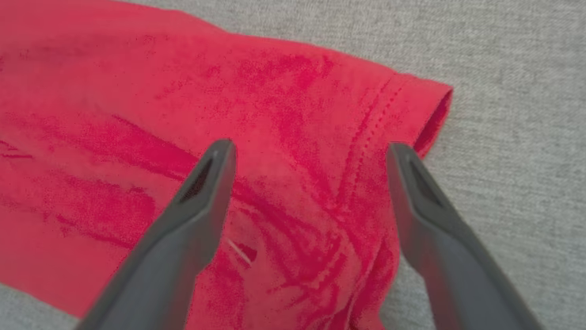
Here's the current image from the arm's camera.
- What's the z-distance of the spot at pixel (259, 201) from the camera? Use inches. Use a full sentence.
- From the viewpoint of this photo, the spot at pixel (259, 201) is 5.7 in away.
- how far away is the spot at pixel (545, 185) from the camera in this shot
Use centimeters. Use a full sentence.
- The estimated depth of the spot at pixel (545, 185) from the camera is 12.6 cm.
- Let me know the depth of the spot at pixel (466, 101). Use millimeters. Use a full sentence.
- In camera coordinates, the spot at pixel (466, 101) has a depth of 137 mm.
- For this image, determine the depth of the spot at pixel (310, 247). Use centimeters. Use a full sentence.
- The spot at pixel (310, 247) lies at roughly 13.8 cm from the camera.
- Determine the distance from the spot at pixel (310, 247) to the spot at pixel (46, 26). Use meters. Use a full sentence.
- From the spot at pixel (310, 247) to the spot at pixel (46, 26) it is 0.179 m.
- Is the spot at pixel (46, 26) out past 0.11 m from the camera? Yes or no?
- Yes
